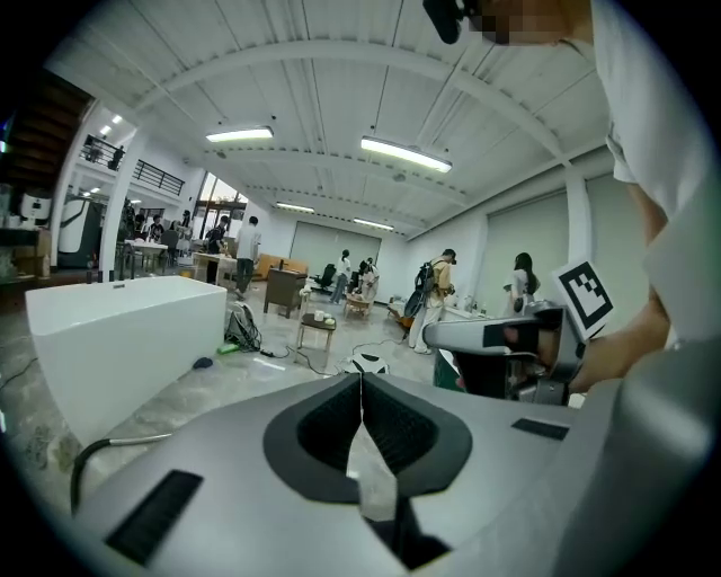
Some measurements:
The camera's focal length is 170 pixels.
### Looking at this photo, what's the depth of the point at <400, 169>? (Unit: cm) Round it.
252

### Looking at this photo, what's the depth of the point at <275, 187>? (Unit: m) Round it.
4.03

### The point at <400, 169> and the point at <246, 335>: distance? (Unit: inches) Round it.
129

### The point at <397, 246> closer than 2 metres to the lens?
No

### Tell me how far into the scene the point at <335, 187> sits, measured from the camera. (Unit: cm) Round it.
368

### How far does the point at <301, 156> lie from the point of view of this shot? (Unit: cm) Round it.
242

